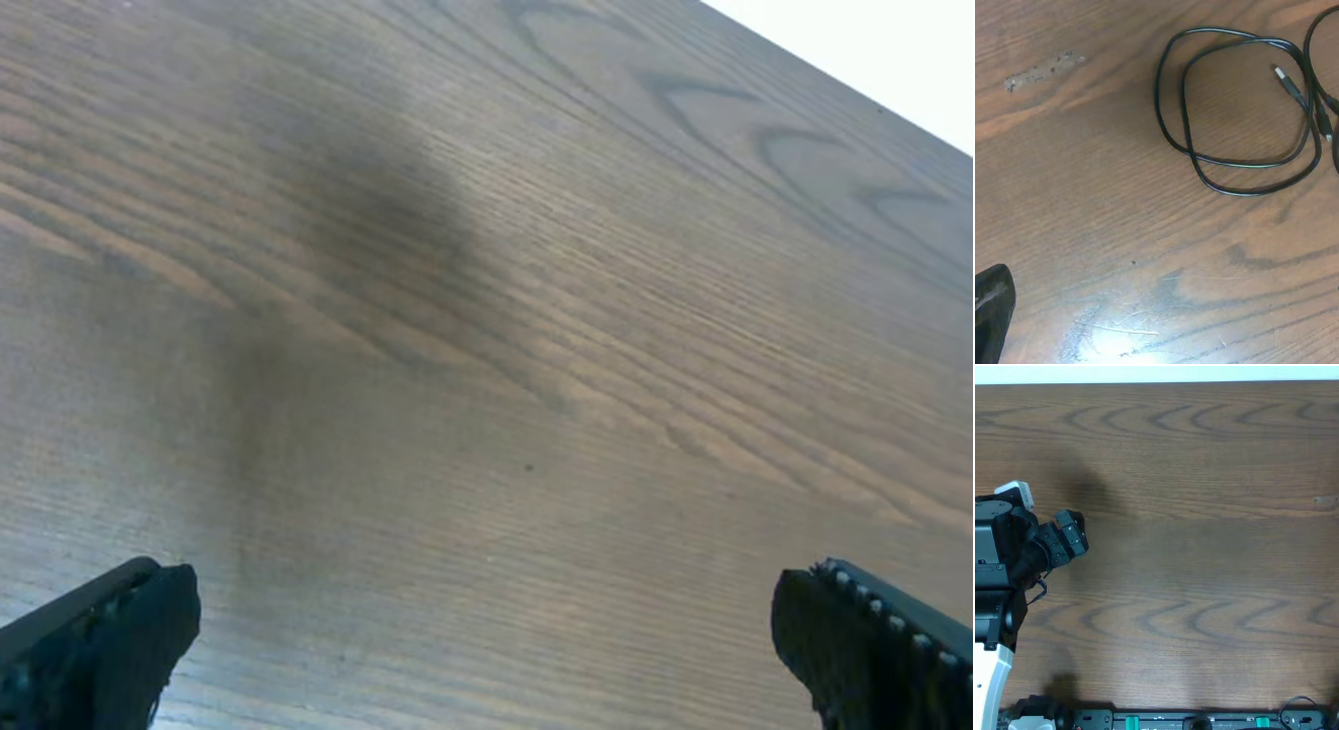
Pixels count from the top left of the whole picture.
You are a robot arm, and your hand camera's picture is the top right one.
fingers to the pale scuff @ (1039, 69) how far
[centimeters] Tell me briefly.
29.9 cm, roughly.
